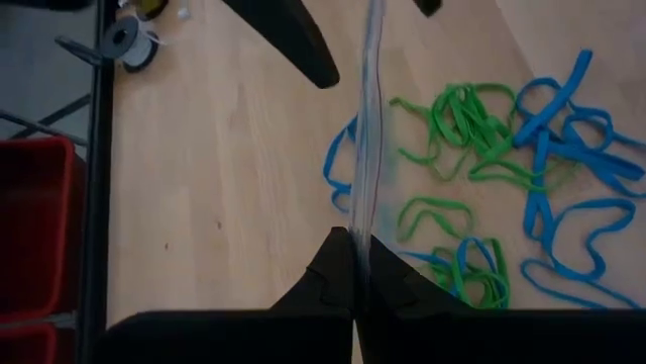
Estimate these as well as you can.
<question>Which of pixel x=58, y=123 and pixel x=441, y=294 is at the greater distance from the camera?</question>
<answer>Looks like pixel x=58, y=123.</answer>
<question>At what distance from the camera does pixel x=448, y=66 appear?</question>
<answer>28.7 cm from the camera.</answer>
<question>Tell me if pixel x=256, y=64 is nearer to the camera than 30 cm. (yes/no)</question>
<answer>no</answer>
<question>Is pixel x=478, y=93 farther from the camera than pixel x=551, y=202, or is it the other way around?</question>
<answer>Pixel x=478, y=93 is further.</answer>
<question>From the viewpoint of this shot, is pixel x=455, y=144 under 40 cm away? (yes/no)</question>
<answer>yes</answer>
